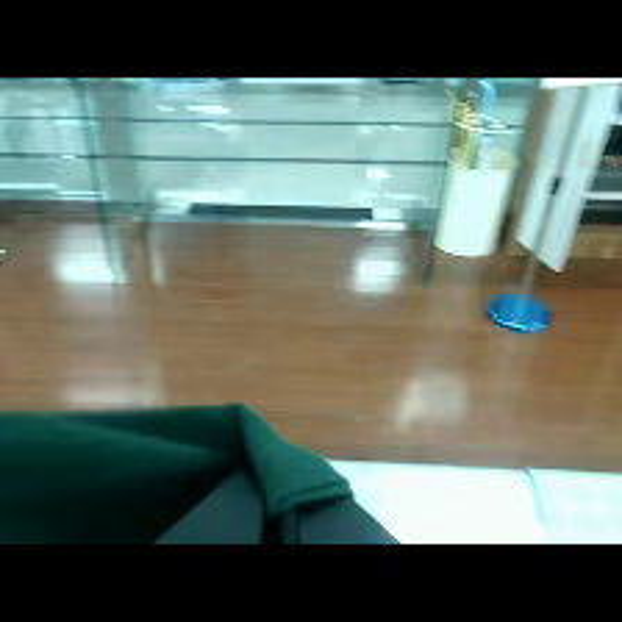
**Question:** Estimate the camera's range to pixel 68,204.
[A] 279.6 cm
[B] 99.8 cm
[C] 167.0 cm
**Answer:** [C] 167.0 cm

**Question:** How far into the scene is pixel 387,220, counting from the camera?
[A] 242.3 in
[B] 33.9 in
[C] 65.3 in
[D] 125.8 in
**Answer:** [C] 65.3 in

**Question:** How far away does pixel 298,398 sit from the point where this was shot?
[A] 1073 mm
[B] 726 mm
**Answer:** [A] 1073 mm

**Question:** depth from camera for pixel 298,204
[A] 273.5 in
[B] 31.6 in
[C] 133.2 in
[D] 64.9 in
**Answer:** [D] 64.9 in

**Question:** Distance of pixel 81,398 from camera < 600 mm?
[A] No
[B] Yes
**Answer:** [A] No

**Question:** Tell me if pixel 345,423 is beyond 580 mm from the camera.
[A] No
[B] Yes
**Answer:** [B] Yes

